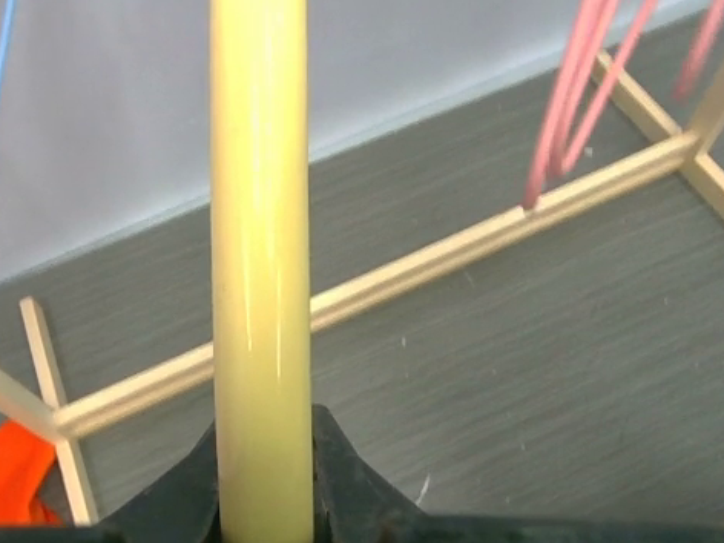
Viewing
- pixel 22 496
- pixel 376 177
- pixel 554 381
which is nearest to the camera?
pixel 22 496

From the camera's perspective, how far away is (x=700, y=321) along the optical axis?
564mm

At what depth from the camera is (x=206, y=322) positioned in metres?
0.576

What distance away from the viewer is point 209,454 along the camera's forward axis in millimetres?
101

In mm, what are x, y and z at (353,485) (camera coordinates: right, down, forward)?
(-1, 30, 92)

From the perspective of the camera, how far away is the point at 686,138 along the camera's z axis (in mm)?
605

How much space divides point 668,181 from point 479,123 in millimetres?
178

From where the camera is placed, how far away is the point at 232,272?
73 millimetres

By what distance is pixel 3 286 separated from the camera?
1.974ft

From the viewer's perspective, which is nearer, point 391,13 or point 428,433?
point 428,433

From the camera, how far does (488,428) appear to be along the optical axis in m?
0.522

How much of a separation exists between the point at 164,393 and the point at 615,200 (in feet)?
1.417

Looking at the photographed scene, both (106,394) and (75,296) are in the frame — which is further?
(75,296)

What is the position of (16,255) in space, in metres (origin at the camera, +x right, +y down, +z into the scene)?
(-0.329, -0.016, 0.598)

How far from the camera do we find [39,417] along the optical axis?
0.465 meters

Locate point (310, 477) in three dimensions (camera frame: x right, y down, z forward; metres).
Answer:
(-0.006, 0.025, 0.077)

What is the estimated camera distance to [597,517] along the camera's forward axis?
0.504 metres

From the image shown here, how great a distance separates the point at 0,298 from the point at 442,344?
413 millimetres

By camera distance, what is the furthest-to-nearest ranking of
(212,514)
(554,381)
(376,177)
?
(376,177) > (554,381) > (212,514)

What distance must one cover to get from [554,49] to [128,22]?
0.435 m

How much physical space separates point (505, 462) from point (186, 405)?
0.845 ft

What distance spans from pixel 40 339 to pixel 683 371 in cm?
53.0

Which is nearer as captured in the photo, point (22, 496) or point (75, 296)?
point (22, 496)
